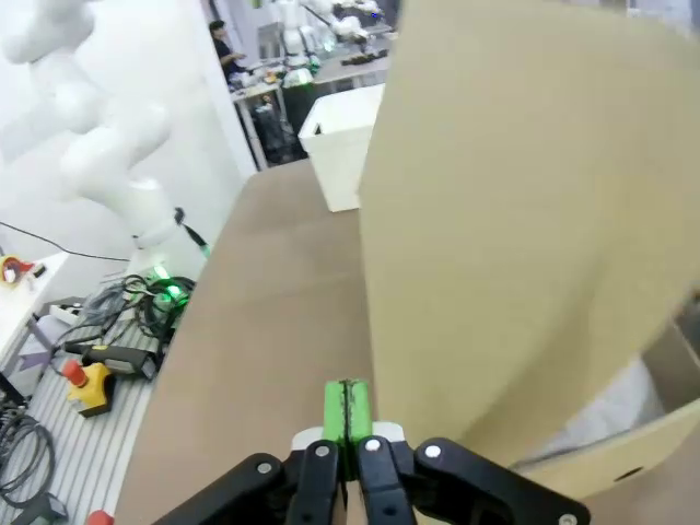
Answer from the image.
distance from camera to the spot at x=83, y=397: 22.9 in.
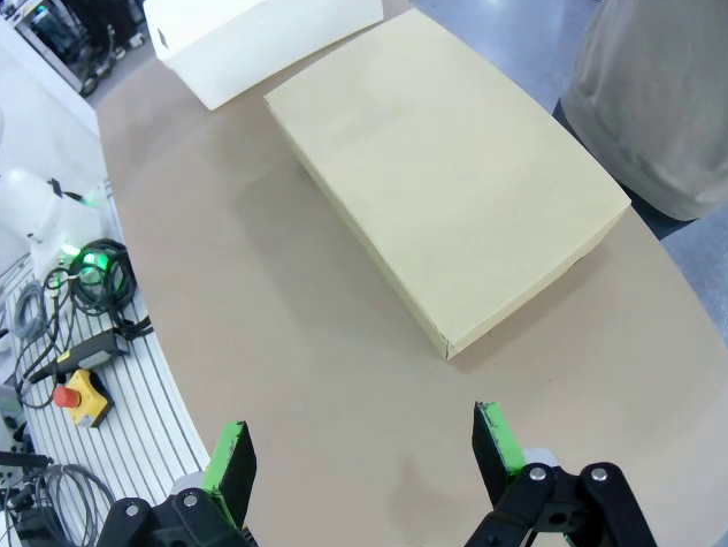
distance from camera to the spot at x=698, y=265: 47.2 in.
